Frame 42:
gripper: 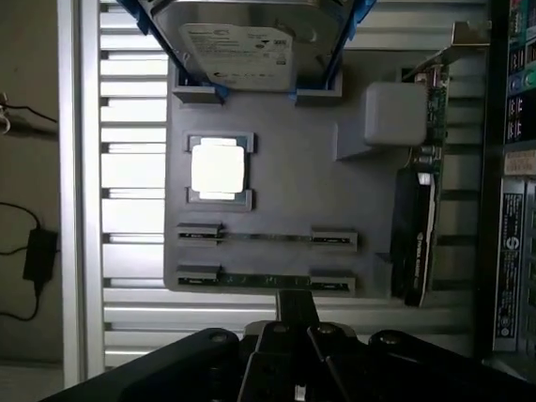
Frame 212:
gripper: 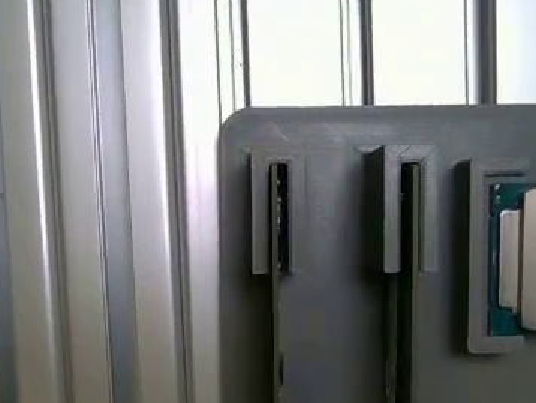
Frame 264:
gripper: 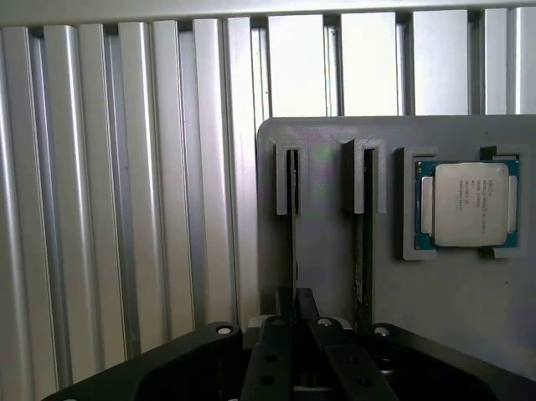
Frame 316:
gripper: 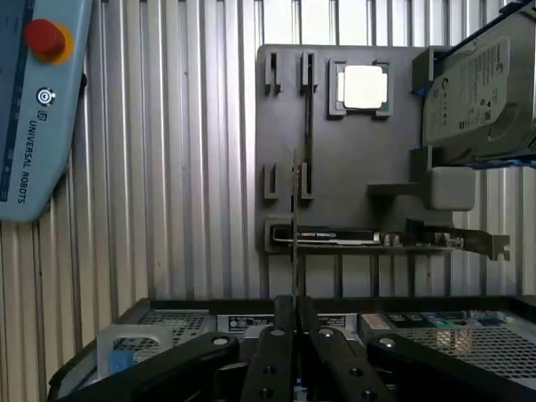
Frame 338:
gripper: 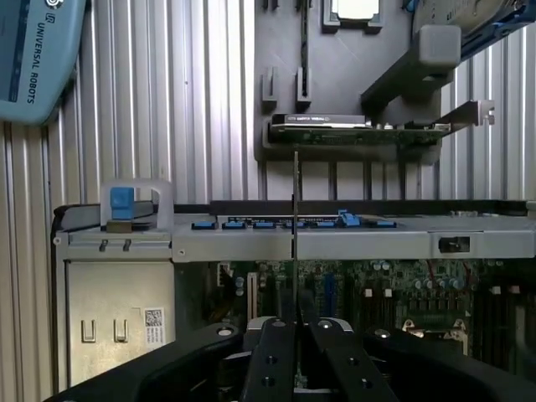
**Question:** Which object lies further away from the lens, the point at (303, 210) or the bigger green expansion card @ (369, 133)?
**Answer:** The farther one is the point at (303, 210).

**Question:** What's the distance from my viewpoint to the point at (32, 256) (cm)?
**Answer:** I'd estimate 35.9 cm.

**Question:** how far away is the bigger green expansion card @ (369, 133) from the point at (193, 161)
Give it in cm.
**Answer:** Straight line: 18.7 cm.

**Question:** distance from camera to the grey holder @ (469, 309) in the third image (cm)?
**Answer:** It's 17.9 cm away.

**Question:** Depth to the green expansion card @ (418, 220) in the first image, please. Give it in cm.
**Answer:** 23.6 cm, roughly.

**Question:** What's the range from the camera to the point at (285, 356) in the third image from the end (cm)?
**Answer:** Looks like 8.7 cm.

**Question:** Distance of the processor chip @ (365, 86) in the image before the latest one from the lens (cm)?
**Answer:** Somewhere near 34.8 cm.

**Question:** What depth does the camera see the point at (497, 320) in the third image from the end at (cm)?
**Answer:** Looks like 18.0 cm.

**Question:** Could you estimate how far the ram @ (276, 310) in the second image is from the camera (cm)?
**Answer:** Close to 17.9 cm.

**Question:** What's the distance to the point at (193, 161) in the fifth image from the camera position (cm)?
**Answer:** It's about 36.4 cm away.

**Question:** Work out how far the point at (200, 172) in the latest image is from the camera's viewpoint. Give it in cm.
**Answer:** Depth: 36.4 cm.

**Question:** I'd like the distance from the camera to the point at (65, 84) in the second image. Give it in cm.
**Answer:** I'd say 19.2 cm.

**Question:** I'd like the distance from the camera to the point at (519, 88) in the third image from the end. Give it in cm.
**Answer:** Somewhere near 18.2 cm.

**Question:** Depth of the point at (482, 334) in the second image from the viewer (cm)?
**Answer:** 17.7 cm from the camera.

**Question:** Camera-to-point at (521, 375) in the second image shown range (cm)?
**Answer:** Around 18.7 cm.

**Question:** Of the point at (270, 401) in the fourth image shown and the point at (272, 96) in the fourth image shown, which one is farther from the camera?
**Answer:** It's the point at (272, 96) in the fourth image shown.

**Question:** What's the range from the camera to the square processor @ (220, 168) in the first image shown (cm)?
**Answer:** Roughly 29.7 cm.

